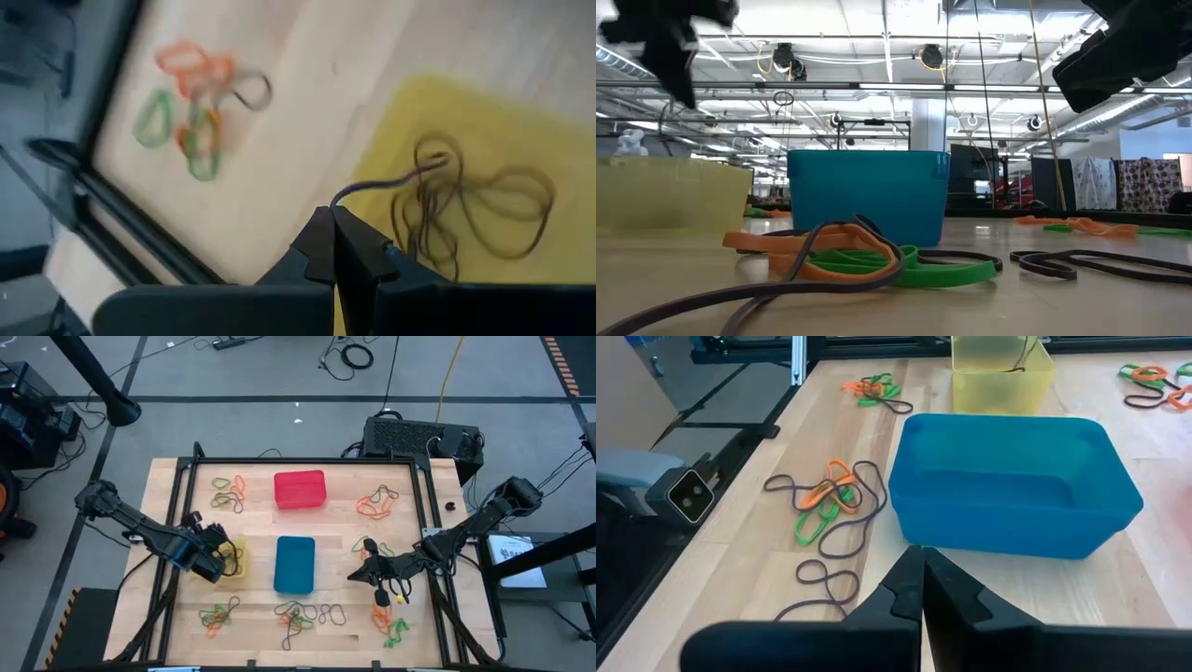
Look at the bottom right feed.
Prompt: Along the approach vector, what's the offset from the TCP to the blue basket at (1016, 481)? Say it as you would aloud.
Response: Two hundred twenty-two millimetres.

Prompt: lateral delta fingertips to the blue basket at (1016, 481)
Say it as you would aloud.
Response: Right by one hundred twenty-one millimetres.

